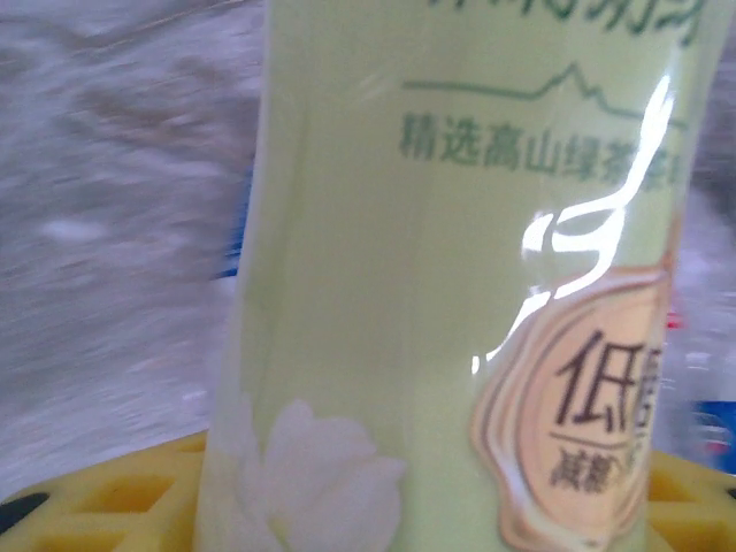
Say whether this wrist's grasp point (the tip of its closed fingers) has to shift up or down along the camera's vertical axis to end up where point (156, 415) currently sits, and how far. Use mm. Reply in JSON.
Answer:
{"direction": "down", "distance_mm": 39}

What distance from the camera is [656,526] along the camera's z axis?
56 mm

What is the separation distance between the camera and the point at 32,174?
26.2 cm

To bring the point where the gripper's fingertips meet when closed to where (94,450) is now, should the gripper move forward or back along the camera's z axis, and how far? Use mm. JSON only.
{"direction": "forward", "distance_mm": 135}

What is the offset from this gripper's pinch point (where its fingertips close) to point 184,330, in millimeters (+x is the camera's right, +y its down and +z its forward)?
(-108, -4, 162)

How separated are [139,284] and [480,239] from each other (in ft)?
0.85

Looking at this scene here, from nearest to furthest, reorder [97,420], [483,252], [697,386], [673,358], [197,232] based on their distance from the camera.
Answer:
[483,252] < [97,420] < [197,232] < [697,386] < [673,358]

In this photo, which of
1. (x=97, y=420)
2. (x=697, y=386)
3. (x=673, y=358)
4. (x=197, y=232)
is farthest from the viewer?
(x=673, y=358)

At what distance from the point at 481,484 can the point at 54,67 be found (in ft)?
1.17

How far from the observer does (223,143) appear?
0.29 m

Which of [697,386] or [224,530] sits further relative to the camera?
[697,386]

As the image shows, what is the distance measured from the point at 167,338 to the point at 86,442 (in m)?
0.06

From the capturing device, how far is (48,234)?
0.834 feet

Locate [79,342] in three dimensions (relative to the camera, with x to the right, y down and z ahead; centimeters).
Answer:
(-15.9, 3.5, 24.1)

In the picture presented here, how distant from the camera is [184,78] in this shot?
0.992ft

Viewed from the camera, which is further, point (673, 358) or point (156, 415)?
point (673, 358)

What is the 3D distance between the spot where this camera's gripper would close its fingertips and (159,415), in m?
0.19

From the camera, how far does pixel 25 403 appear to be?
22.8 cm

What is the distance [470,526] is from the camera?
0.04 metres

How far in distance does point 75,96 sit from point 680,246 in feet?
1.46

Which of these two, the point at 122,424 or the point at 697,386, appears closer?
the point at 122,424

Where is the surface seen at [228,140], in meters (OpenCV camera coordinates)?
(-0.096, -0.089, 0.296)

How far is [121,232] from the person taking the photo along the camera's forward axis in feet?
0.86

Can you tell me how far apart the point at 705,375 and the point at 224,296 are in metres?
0.33

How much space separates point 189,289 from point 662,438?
31.5 centimetres

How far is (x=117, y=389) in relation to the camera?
0.24m

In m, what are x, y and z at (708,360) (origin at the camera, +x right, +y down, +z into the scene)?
(0.245, 0.061, 0.326)
